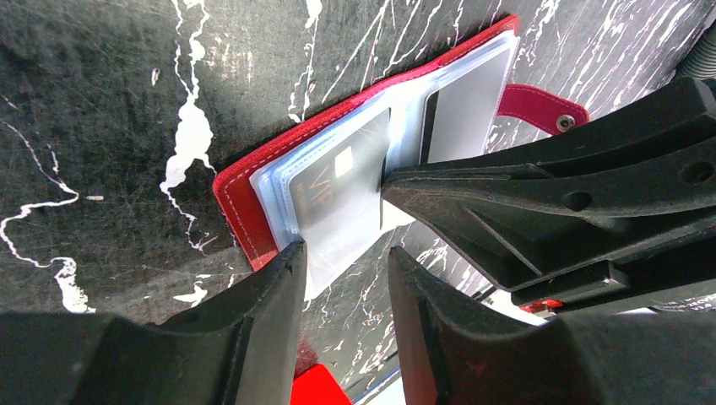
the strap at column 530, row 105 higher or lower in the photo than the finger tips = higher
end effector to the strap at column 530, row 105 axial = 3.0 inches
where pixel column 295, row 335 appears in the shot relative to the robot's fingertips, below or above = below
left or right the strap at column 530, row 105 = right
